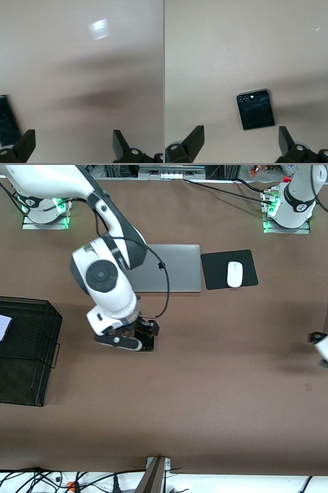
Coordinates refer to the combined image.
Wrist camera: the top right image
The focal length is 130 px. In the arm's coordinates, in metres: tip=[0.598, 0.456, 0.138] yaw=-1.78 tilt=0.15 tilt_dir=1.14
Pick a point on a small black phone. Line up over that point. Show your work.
Small black phone: at (255, 109)
Where the gripper would land: (254, 104)
Error right in the picture ≈ 0.002 m
Error up in the picture ≈ -0.011 m
Picture right, in the arm's axes = (cos(yaw), sin(yaw)) = (cos(-1.78), sin(-1.78)) = (-0.208, -0.978)
Picture up, in the arm's axes = (-sin(yaw), cos(yaw)) = (0.978, -0.208)
Move = error right × picture right + error up × picture up = 0.002 × (-0.208, -0.978) + (-0.011) × (0.978, -0.208) = (-0.011, 0.000) m
Target = tip + move = (0.598, 0.456) + (-0.011, 0.000) = (0.587, 0.456) m
Distance to move = √((-0.011)² + 0.000²) = 0.011 m
Lined up before the move (within 0.02 m)? 0.011 < 0.02, so yes
